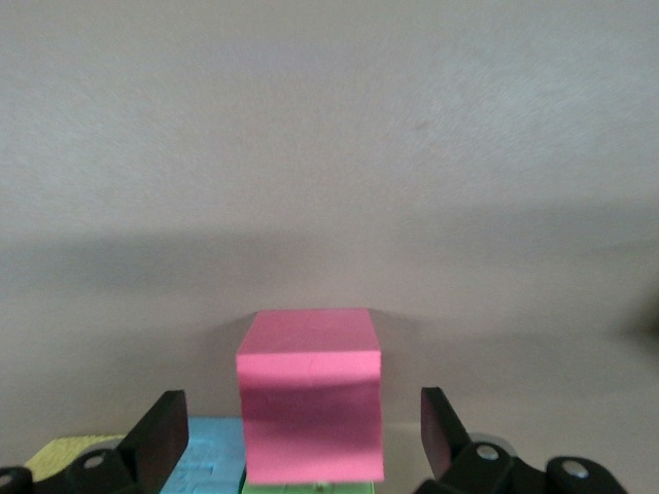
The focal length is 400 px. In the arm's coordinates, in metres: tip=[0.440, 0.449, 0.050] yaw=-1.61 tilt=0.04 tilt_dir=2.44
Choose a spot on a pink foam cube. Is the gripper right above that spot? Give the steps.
Pink foam cube: pixel (310, 392)
Spot straight below the gripper: (305, 392)
Error right in the image: about 0.002 m
Error up in the image: about 0.000 m
Image right, in the arm's axes = (cos(yaw), sin(yaw)) = (cos(-1.61), sin(-1.61)) = (-0.039, -0.999)
Image up, in the arm's axes = (-sin(yaw), cos(yaw)) = (0.999, -0.039)
Move = error right * image right + error up * image up = 0.002 * (-0.039, -0.999) + 0.000 * (0.999, -0.039) = (0.000, -0.002) m
Target = tip + move = (0.440, 0.449) + (0.000, -0.002) = (0.440, 0.447) m
Distance to move = sqrt(0.000^2 + (-0.002)^2) = 0.002 m
Lined up (within 0.02 m)? 0.002 < 0.02, so yes
